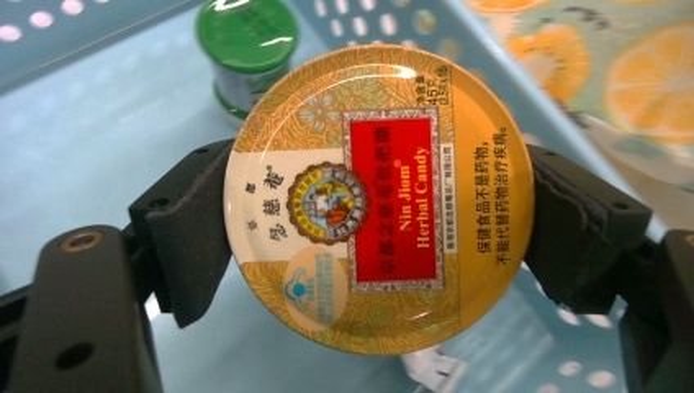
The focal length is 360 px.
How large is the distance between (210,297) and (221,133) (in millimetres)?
123

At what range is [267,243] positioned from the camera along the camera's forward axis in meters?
0.07

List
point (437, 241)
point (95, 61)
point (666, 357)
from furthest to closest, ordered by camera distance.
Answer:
1. point (95, 61)
2. point (437, 241)
3. point (666, 357)

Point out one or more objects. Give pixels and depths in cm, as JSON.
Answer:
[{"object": "small green-lidded jar", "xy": [246, 41], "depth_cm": 13.6}, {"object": "round yellow tin", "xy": [380, 200], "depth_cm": 7.2}]

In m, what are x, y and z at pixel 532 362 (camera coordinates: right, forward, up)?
(0.088, 0.168, -0.079)

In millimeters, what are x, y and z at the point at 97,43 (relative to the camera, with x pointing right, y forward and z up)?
(-133, 187, 82)

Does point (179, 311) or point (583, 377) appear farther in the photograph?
point (583, 377)

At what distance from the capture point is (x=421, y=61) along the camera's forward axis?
0.237 ft

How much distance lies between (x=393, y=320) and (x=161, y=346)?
0.13 m

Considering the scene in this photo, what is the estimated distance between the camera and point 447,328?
73mm

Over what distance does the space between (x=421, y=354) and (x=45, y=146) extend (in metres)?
0.20

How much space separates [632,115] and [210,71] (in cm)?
20.3

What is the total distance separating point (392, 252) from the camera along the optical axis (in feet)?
0.24

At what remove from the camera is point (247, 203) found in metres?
0.07

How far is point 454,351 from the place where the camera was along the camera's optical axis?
16.6 cm

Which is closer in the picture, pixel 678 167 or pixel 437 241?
pixel 437 241

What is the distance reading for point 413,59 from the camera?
0.07 meters

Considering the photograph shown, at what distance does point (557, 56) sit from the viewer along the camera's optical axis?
0.536 feet
